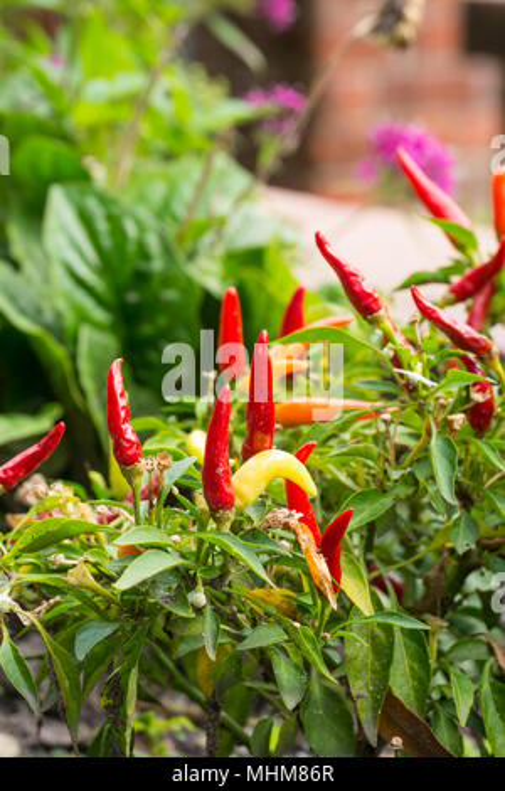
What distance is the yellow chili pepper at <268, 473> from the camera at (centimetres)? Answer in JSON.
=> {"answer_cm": 63.9}
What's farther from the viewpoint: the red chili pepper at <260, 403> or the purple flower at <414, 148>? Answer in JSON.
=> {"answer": "purple flower"}
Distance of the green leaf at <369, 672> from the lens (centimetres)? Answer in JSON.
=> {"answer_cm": 68.3}
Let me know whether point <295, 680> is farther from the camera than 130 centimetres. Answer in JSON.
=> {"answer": false}
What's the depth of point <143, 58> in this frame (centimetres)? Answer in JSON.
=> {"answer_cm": 163.7}
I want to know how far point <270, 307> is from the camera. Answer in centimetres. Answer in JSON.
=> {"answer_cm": 111.7}
